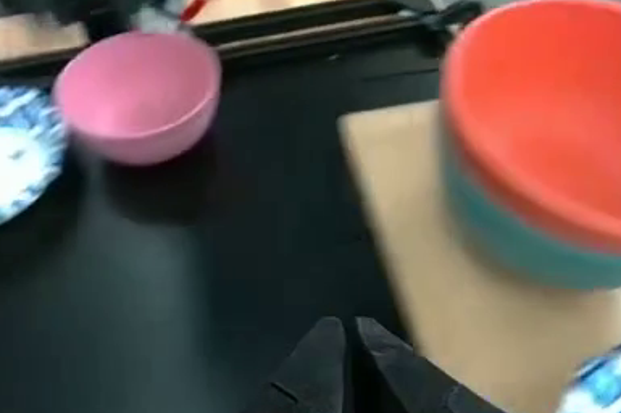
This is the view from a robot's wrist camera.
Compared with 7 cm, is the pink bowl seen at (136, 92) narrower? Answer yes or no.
no
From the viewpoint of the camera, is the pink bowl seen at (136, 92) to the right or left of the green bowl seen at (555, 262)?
left
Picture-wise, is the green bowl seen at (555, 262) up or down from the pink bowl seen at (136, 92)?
down
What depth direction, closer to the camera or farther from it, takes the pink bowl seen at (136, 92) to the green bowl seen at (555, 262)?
closer
